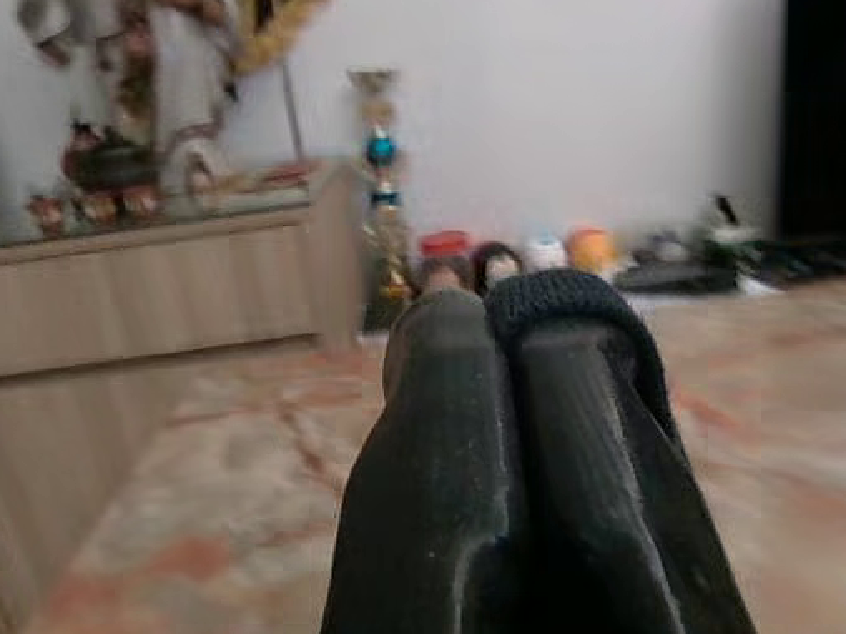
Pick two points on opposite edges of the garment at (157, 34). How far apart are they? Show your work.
Physical size ≈ 35.9 cm
Endpoints: (29, 34), (236, 34)
Apparent size = 236 - 29 = 207 px
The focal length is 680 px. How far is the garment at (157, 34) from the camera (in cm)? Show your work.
Distance = focal length * physical size / apparent size = 680 * 35.9 / 207 = 117.9 cm
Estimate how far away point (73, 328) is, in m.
0.876
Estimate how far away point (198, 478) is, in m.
0.515
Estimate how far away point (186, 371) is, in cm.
89.6
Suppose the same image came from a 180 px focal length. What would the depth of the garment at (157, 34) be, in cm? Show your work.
Distance = focal length * physical size / apparent size = 180 * 35.9 / 207 = 31.2 cm
